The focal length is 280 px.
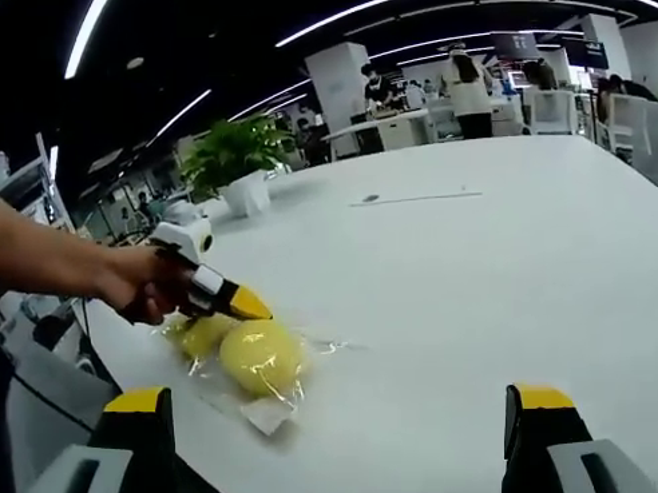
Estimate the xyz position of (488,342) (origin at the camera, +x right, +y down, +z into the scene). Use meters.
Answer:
(0.141, 0.083, 0.209)

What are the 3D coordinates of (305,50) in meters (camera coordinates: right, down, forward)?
(-0.503, -3.989, 4.684)

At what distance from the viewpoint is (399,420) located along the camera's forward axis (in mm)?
179

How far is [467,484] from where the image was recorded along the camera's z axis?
0.374 ft

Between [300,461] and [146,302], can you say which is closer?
[300,461]

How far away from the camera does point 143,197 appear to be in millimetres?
5257

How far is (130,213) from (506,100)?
6.923 meters

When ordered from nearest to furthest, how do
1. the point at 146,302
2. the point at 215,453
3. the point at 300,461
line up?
the point at 300,461, the point at 215,453, the point at 146,302

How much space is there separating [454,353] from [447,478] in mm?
113

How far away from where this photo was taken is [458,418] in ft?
0.529

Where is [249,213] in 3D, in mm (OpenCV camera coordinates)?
(-259, -111, 891)

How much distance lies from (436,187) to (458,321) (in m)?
0.401

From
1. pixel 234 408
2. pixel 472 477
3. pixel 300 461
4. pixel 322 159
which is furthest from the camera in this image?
pixel 322 159

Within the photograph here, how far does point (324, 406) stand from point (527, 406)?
185 millimetres

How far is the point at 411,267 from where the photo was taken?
1.151 feet

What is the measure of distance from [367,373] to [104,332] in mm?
677

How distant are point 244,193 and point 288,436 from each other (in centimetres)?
76.7

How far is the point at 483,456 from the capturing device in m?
0.127

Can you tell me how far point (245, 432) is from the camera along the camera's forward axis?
0.207 meters

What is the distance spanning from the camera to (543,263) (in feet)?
0.854

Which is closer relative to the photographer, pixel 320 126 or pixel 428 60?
pixel 320 126

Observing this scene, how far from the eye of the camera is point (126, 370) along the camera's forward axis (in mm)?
349

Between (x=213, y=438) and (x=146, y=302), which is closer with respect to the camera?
(x=213, y=438)
